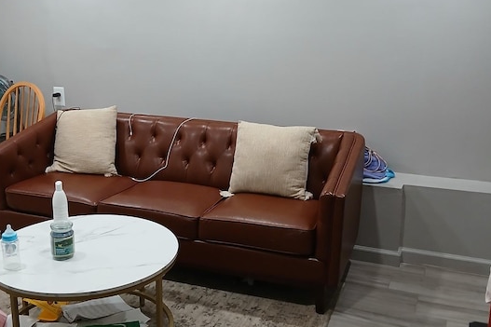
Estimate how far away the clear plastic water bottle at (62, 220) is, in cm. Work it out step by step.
Edges: (59, 181), (63, 260)
Actual span ≈ 33.4 cm
Apparent span = √((63 - 59)² + (260 - 181)²) = 79 px
Focal length ≈ 600 px
Depth = focal length × actual span / apparent span = 600 × 33.4 / 79 = 253.7 cm
